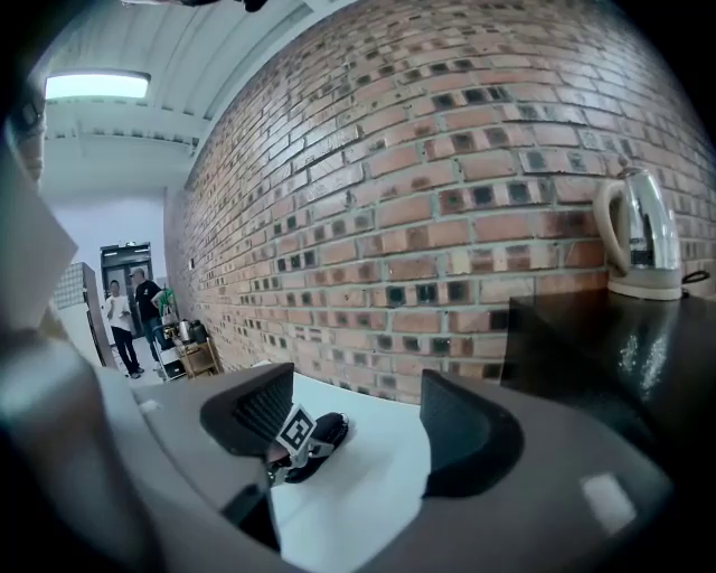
Is the point at (486, 409) out past 1.9 cm from the camera?
Yes.
Camera-to-point at (260, 392) range?
I'd say 5.6 cm.
If you stretched a string from the point at (258, 401) straight to the point at (486, 409), how long would it be?
The distance is about 8.5 cm.
What distance is the point at (269, 419) from the camera at?
Looks like 5.9 cm.
What depth would a depth sensor at the camera report for the point at (433, 423)?
Roughly 6.5 cm.
If I drew a straight line from the point at (269, 419) to the point at (260, 392), how long would it be?
approx 1.8 cm
Give me the range from the camera to the point at (258, 401).
It's about 5.5 cm away.
